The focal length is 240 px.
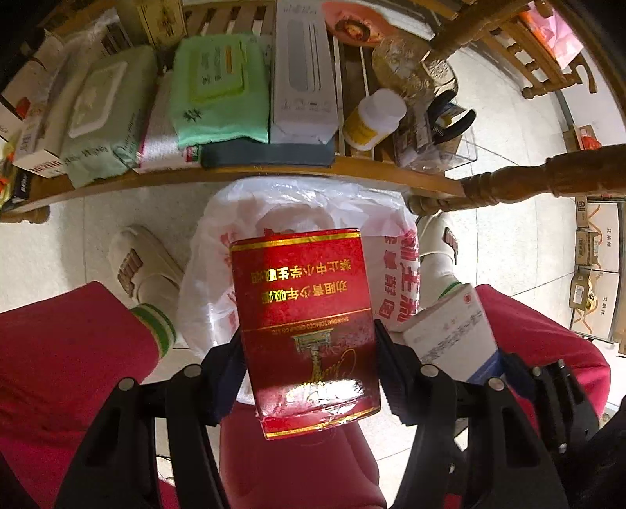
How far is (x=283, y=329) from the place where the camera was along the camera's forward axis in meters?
0.09

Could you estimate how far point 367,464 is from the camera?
0.26 m

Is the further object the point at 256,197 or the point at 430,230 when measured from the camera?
the point at 430,230

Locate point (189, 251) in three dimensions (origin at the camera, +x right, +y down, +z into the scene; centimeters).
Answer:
(-22.5, -2.2, 40.6)

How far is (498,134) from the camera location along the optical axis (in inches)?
22.56

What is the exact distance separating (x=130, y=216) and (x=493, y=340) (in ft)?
1.83

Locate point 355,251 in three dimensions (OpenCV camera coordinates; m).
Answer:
(0.018, -0.005, 0.099)

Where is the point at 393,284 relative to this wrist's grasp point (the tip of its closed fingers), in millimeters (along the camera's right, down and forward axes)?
(105, -8, 161)

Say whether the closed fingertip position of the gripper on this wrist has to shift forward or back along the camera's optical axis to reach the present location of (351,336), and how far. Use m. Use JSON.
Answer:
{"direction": "back", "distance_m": 0.036}

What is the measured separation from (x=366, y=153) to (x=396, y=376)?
11.08 inches

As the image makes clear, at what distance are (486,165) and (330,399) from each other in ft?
2.62

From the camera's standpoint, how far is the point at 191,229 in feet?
1.32

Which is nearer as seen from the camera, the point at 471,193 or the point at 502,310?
the point at 502,310

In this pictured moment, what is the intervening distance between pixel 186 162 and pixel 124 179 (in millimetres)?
92

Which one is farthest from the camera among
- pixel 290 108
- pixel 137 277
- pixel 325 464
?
pixel 137 277

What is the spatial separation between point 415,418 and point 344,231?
3.04 inches

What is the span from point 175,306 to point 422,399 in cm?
35.1

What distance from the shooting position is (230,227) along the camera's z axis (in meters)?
0.23

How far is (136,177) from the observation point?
221mm

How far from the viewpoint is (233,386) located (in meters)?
0.08

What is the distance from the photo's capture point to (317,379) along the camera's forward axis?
0.09 meters

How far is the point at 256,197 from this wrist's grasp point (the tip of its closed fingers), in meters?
0.13

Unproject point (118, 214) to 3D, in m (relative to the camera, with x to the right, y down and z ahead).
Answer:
(-0.390, -0.099, 0.363)

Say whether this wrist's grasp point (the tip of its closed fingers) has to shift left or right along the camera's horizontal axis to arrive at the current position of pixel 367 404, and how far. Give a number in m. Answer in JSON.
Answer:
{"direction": "right", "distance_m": 0.026}

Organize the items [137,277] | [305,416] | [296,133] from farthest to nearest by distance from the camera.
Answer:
1. [137,277]
2. [296,133]
3. [305,416]

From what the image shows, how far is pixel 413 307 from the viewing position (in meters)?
0.26

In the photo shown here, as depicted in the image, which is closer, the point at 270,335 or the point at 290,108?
the point at 270,335
